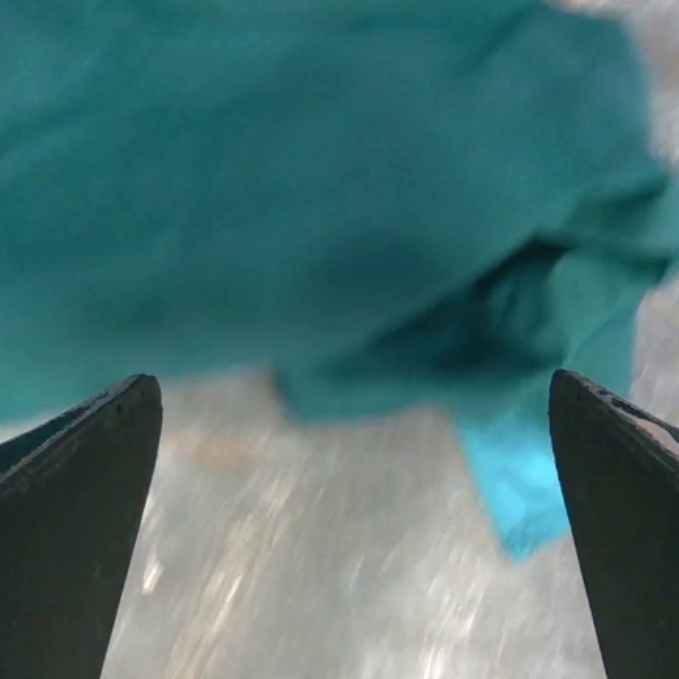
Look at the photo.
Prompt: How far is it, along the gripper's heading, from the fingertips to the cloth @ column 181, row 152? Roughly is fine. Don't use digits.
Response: eleven centimetres

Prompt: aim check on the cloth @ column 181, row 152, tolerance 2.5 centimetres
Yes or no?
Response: no

